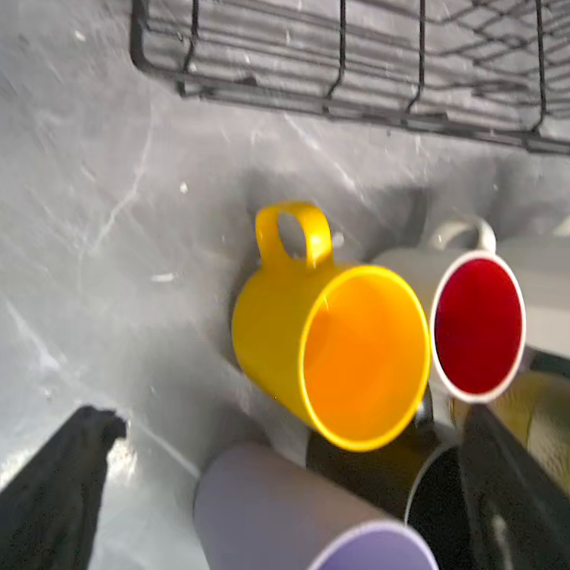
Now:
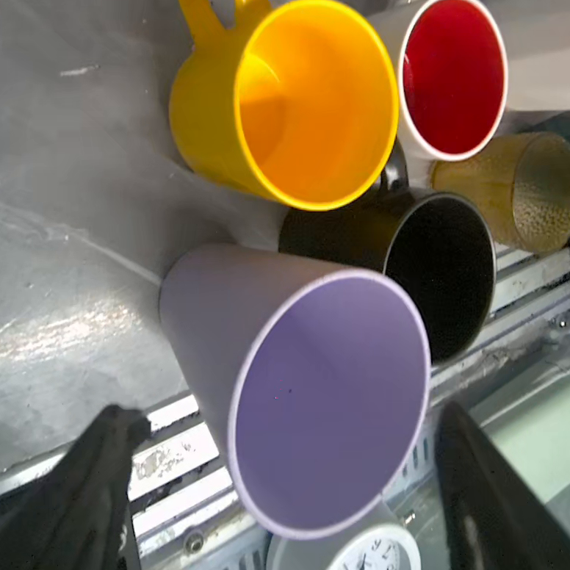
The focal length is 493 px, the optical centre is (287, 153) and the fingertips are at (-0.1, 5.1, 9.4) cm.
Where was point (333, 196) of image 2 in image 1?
[369, 436]
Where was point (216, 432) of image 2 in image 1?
out of view
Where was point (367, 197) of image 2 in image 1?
[396, 430]
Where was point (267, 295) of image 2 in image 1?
[305, 534]
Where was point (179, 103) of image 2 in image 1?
[243, 317]
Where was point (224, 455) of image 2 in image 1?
out of view
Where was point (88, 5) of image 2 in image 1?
[183, 223]
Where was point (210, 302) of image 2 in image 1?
[247, 522]
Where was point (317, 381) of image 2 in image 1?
out of view
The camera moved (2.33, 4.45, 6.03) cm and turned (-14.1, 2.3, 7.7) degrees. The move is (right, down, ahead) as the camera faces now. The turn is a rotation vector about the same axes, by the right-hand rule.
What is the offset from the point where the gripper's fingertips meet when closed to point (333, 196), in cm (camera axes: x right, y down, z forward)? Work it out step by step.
Same point in image 1: (369, 436)
Lens distortion: small, but non-square pixels can throw off triangulation
Depth ≈ 21.1 cm
Right of the camera = (x - centre x) × depth / focal length = (333 - 287) × 21.1 / 493 = 2.0 cm
Down from the camera = (y - centre y) × depth / focal length = (196 - 153) × 21.1 / 493 = 1.8 cm
Offset = (right, down, depth) - fingertips = (2.0, 1.8, 21.1) - (-0.1, 5.1, 9.4) = (2.1, -3.3, 11.7) cm
Between the fingers? no
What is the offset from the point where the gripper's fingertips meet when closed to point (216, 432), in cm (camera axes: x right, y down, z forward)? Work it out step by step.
Same point in image 1: out of view, so can't triangulate
Depth ≈ 16.4 cm
Right of the camera ≈ -2.4 cm
Down from the camera ≈ 8.7 cm
Offset = (right, down, depth) - fingertips = (-2.4, 8.7, 16.4) - (-0.1, 5.1, 9.4) = (-2.3, 3.6, 7.0) cm
Between the fingers? no
